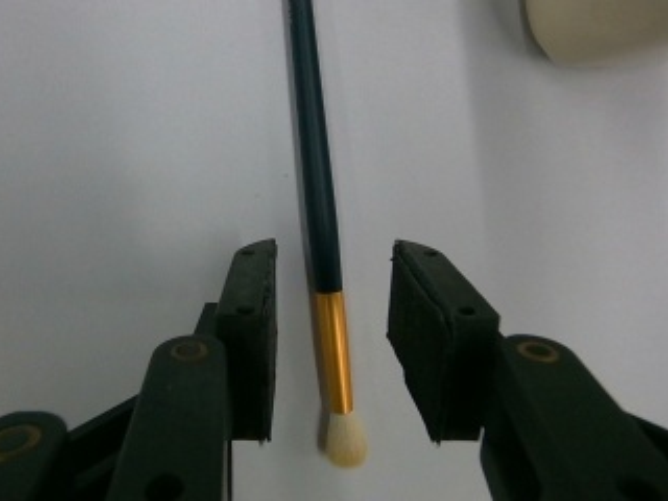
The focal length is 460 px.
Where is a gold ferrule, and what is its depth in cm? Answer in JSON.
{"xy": [328, 301], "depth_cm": 12.5}
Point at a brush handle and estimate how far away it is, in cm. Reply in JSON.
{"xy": [303, 46], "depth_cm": 11.9}
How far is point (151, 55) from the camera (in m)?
0.108
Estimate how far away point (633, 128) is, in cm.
16.5
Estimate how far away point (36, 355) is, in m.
0.106
